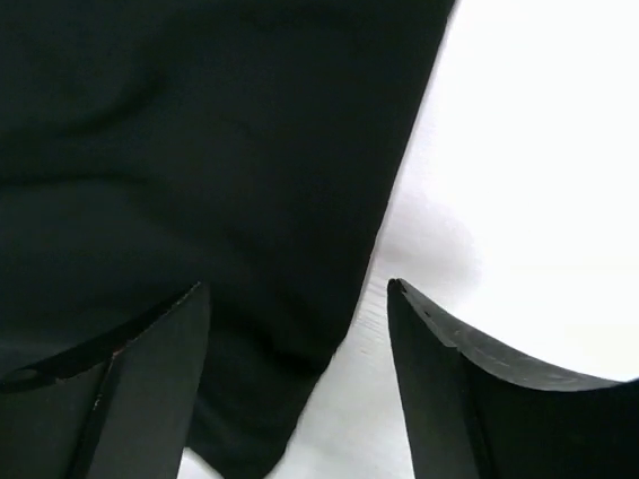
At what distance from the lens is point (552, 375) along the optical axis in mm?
72

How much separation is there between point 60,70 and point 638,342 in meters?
0.276

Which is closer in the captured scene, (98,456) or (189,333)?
(98,456)

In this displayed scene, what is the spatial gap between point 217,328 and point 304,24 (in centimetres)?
14.2

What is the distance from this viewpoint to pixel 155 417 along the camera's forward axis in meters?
0.099

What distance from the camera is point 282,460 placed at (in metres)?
0.243

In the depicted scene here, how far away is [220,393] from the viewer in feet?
0.732

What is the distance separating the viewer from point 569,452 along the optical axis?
1.98 inches

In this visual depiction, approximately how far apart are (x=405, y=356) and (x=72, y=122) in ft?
0.612

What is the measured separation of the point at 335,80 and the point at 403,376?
0.120 meters

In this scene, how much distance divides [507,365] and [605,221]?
12.4 cm

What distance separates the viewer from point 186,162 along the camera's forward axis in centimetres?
20.5

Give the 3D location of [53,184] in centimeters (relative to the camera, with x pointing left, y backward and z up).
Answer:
(13.1, -21.6, 2.7)

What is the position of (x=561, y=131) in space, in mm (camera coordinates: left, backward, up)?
(-93, -170, 41)

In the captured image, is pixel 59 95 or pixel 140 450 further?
pixel 59 95

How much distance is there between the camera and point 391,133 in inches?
7.42

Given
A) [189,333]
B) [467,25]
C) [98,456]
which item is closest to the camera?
[98,456]

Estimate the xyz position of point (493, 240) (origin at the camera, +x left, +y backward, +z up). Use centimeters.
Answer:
(-7.3, -18.6, 0.0)

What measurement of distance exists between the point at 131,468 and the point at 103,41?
18.4cm

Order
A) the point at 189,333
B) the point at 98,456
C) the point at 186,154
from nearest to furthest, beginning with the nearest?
the point at 98,456 → the point at 189,333 → the point at 186,154

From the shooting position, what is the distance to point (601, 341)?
180 mm

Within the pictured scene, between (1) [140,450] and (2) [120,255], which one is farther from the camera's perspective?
(2) [120,255]

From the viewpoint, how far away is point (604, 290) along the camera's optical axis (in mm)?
176
